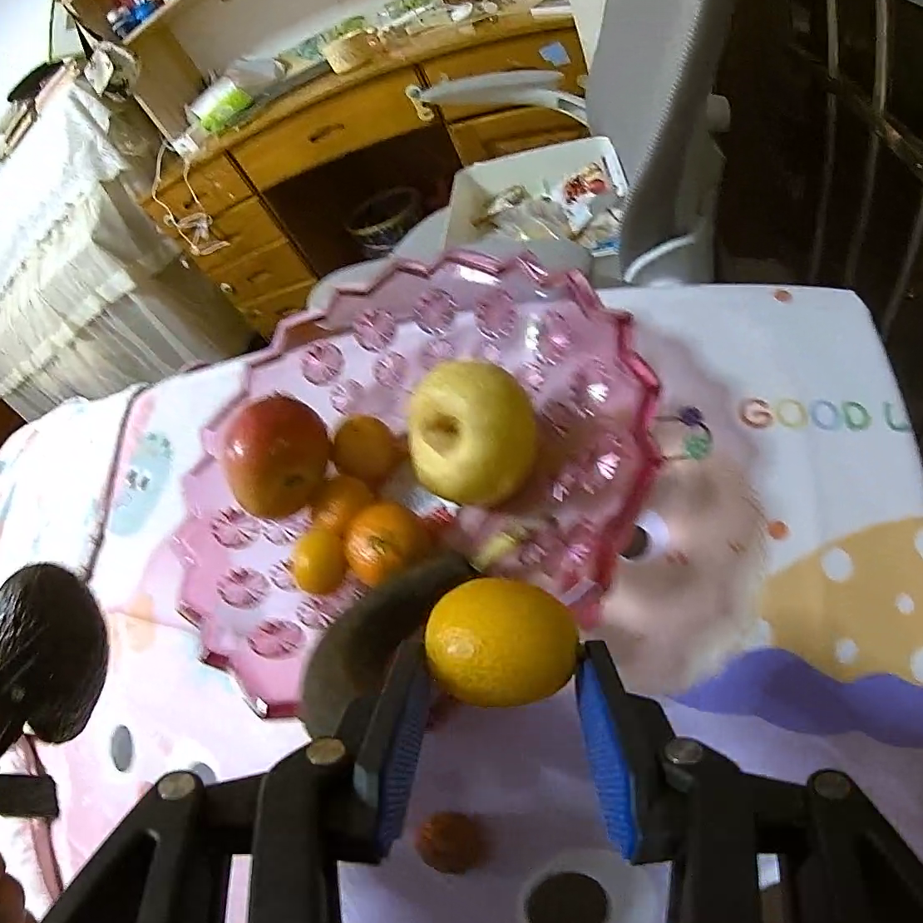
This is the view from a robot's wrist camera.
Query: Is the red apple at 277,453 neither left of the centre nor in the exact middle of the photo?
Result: no
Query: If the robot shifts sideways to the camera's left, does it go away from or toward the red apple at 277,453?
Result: toward
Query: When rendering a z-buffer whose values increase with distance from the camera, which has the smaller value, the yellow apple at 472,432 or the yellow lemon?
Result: the yellow lemon
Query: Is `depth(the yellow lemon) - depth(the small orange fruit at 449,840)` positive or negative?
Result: negative
